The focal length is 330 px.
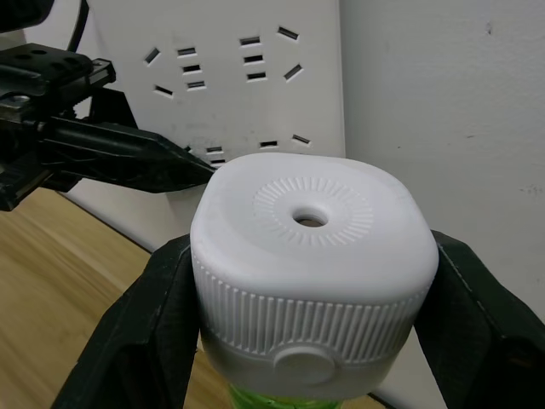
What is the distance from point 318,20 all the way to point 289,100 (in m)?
0.030

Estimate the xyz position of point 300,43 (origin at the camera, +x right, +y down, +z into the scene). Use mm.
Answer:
(10, -58, 119)

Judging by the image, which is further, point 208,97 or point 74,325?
point 74,325

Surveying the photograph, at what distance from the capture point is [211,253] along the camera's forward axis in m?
0.068

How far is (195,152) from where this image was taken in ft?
0.479

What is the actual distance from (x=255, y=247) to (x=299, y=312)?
0.61 inches

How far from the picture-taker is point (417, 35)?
5.49 inches

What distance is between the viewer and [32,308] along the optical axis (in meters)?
0.368

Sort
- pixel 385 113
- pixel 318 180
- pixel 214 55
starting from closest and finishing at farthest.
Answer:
pixel 318 180 < pixel 214 55 < pixel 385 113

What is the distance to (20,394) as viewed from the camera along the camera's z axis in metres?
0.306

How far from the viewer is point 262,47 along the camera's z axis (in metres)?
0.120

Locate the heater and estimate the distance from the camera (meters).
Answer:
(310, 255), 0.069 meters

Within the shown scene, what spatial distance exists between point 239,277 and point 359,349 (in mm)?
31

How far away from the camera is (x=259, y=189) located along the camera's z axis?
8.9 cm

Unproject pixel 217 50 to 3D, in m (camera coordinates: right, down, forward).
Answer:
(-0.020, -0.056, 0.121)

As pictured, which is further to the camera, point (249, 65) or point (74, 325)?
point (74, 325)

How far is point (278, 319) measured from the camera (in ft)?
0.215
